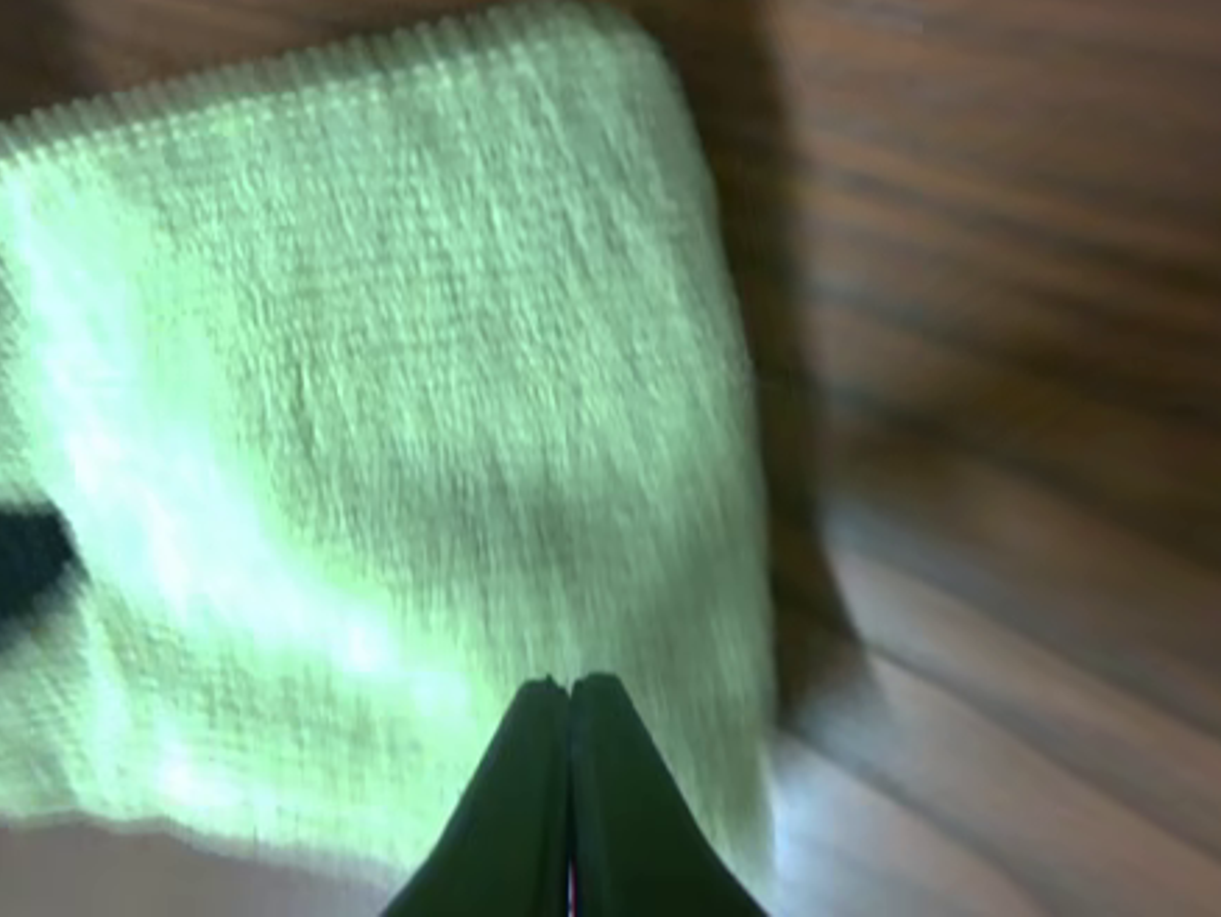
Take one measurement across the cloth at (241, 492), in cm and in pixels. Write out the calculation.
Actual size ≈ 14.1 cm
Endpoints: (159, 86), (316, 859)
Apparent size = √((316 - 159)² + (859 - 86)²) = 789 px
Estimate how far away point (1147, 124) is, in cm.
9.5
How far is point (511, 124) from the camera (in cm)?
11.8
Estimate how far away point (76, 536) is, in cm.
16.4
